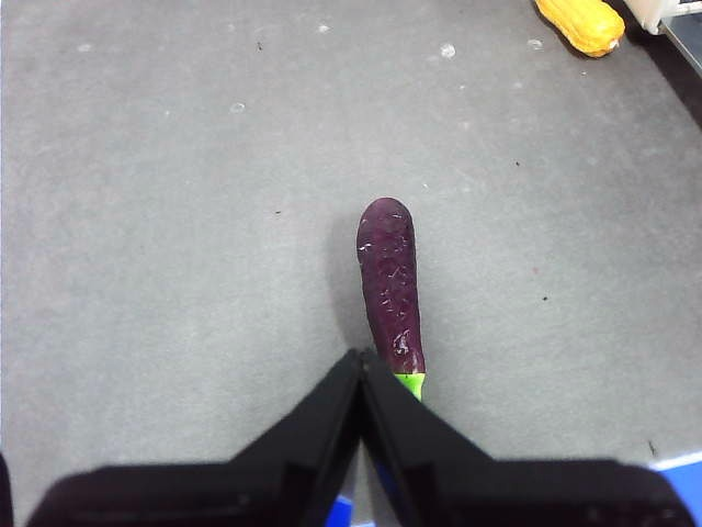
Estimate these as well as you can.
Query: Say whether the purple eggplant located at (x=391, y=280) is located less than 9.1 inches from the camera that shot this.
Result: No.
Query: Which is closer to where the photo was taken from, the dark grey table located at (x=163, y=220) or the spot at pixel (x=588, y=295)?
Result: spot at pixel (x=588, y=295)
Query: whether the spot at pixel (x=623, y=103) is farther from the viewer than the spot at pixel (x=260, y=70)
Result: No.
